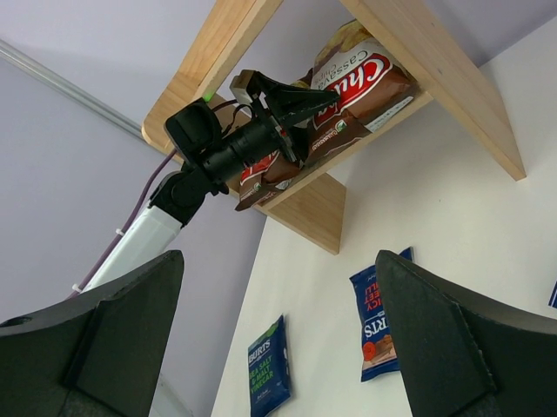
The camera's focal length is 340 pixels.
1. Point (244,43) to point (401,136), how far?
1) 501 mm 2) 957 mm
1)
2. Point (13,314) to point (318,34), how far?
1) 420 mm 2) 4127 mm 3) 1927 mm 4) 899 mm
4)
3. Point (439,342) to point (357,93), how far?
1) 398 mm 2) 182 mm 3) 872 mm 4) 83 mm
1)
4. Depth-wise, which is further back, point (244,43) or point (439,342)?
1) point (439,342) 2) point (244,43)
2)
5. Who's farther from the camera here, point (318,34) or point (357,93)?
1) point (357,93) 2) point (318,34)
2)
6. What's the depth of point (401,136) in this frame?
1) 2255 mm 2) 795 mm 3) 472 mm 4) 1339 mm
2)
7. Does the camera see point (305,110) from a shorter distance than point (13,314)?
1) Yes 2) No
1)
